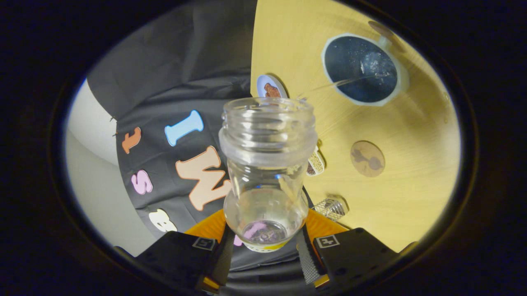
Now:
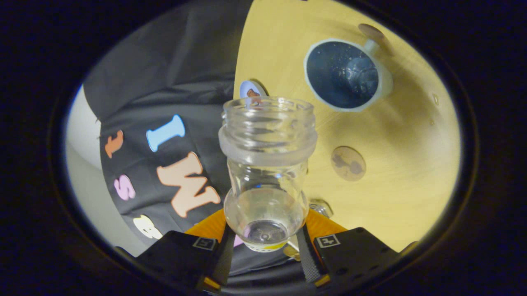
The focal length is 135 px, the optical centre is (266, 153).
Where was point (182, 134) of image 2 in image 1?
[200, 128]
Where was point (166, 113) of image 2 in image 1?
[184, 108]
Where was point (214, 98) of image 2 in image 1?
[231, 93]
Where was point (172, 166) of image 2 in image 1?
[191, 160]
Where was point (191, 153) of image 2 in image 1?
[209, 147]
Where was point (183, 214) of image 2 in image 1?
[200, 208]
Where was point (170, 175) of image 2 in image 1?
[188, 169]
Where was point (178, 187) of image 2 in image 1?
[197, 181]
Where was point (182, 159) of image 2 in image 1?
[200, 153]
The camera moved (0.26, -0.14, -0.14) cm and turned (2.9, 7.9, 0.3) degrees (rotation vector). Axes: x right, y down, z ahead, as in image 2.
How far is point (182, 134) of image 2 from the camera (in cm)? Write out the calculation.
In image 1: (200, 128)
Lens distortion: too large to triangulate
Depth by eye ≈ 71.1 cm
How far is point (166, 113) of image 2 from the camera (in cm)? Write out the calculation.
In image 1: (184, 108)
Lens distortion: too large to triangulate
Depth by eye ≈ 69.7 cm
